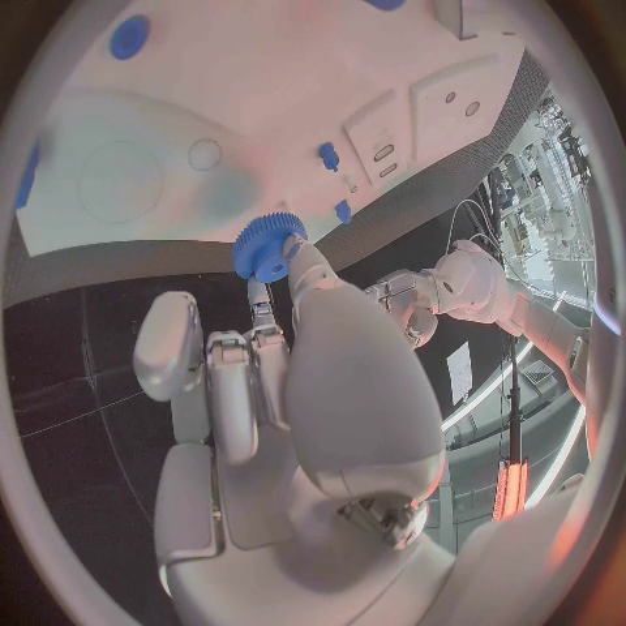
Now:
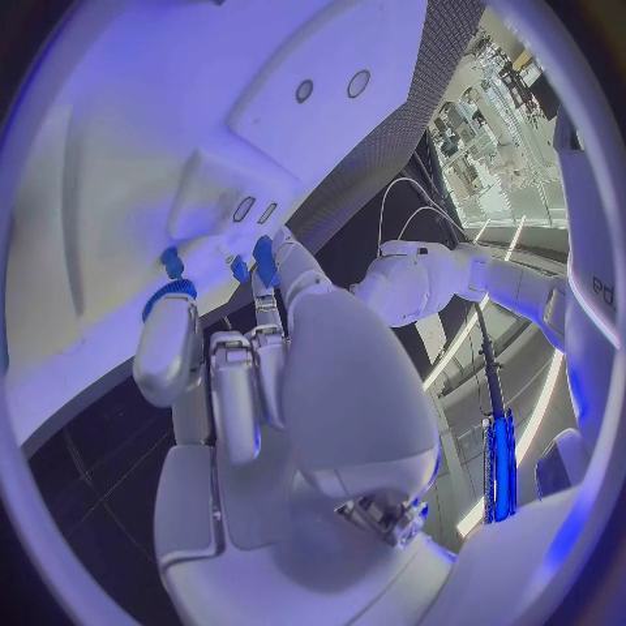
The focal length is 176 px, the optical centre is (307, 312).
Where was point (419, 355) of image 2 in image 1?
[442, 390]
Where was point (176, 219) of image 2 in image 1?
[358, 121]
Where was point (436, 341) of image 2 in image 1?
[462, 383]
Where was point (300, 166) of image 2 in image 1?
[421, 146]
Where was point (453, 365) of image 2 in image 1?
[467, 423]
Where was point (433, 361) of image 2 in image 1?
[455, 403]
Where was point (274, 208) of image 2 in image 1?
[393, 169]
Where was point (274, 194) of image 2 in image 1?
[400, 157]
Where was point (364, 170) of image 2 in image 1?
[444, 181]
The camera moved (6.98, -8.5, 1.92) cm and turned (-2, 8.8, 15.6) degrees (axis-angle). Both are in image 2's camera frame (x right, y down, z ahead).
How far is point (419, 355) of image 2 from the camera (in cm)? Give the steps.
Match in image 1: (442, 390)
Lens distortion: too large to triangulate
Estimated depth: about 100.5 cm
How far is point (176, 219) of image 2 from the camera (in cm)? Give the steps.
Match in image 1: (358, 121)
Lens distortion: too large to triangulate
Estimated depth: about 8.4 cm
